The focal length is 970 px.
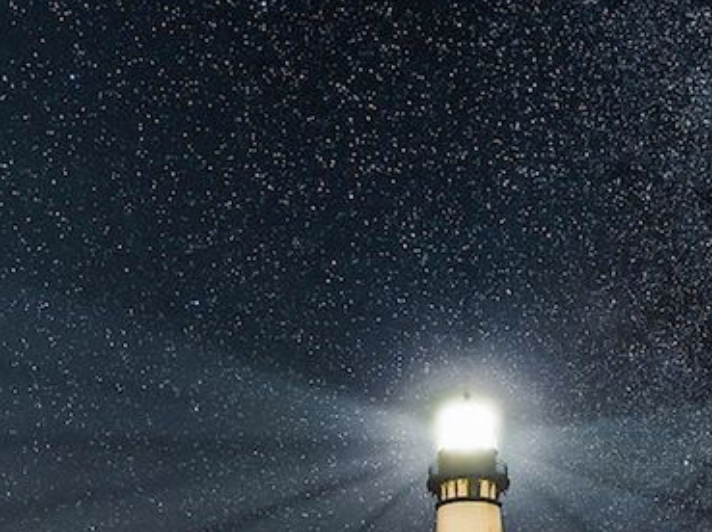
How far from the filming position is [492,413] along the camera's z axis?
154ft

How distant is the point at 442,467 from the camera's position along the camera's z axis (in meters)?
45.8

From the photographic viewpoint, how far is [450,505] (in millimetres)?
45228

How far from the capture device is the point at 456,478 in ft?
149

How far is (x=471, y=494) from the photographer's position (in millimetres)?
44875

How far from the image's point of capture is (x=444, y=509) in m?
45.5

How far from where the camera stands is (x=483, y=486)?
148 feet

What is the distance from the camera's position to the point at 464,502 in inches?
1769
